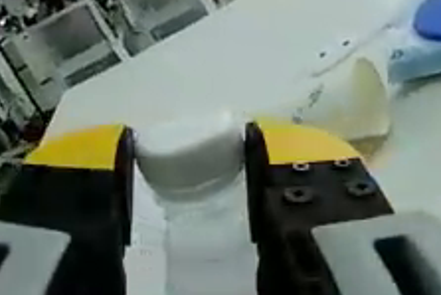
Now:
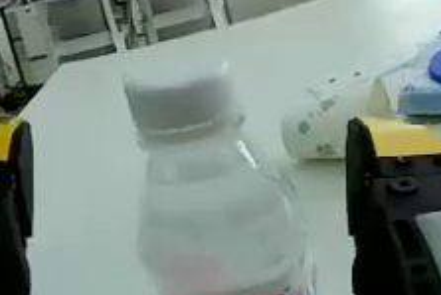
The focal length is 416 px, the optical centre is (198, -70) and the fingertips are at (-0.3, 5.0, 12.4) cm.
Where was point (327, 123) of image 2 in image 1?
[320, 112]
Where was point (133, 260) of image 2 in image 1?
out of view
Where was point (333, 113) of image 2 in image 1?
[323, 102]
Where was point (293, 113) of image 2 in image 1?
[287, 105]
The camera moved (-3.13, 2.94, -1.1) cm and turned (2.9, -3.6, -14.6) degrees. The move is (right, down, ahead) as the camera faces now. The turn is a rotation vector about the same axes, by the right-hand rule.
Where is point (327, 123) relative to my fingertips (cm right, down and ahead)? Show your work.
Match in image 1: (320, 112)
Lens distortion: significant, but it mostly cancels in the depth
With the camera's turn undone = (320, 112) rotated by (-2.9, 3.6, 14.6) degrees = (297, 171)
Parallax in y = 171 - 123 = 48 px
Pixels from centre = 171 - (-70) = 241 px
Depth = (focal length * move down - pixels from centre * move ahead) / parallax = (416 * 2.94 - 241 * (-1.1)) / 48 = (1223.04 - (-265.1)) / 48 = 1488.14 / 48 = 31.0 cm
Right of the camera ≈ 10.8 cm
Down from the camera ≈ 16.2 cm
Offset = (right, down, depth) - fingertips = (10.8, 16.2, 31.0) - (-0.3, 5.0, 12.4) = (11.1, 11.2, 18.6) cm
Between the fingers? no
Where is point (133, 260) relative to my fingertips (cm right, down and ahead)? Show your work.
Match in image 1: out of view, so can't triangulate
Depth ≈ 23.3 cm
Right of the camera ≈ -4.8 cm
Down from the camera ≈ 24.3 cm
Offset = (right, down, depth) - fingertips = (-4.8, 24.3, 23.3) - (-0.3, 5.0, 12.4) = (-4.5, 19.3, 10.9) cm
Between the fingers? no
